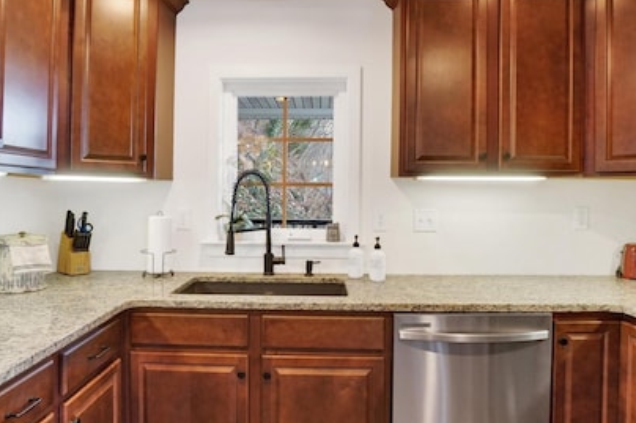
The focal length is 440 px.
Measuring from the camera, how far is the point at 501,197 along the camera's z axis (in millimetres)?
2439

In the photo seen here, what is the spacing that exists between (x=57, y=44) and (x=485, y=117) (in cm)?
195

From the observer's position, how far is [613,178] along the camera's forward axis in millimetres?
2255

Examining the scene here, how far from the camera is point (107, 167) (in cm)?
203

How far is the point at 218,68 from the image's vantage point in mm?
2413

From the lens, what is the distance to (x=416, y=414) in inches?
74.7

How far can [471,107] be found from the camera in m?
2.10

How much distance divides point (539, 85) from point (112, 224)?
7.59 ft

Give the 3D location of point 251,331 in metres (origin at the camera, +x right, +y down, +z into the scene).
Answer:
(-0.28, 0.49, 1.89)

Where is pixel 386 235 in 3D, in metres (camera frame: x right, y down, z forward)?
(0.37, 0.12, 2.46)

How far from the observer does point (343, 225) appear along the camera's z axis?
8.32ft

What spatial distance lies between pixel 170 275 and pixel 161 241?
8.4 inches

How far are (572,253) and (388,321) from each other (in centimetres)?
125

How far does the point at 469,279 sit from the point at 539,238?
18.4 inches

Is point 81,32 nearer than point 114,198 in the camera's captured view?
Yes

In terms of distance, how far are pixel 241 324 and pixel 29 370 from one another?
0.79m

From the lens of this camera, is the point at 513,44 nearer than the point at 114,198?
Yes

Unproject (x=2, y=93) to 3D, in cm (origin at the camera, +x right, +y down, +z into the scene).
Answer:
(-112, -42, 152)

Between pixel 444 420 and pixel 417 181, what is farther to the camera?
pixel 417 181

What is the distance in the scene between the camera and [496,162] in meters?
2.12

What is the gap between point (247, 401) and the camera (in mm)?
1907
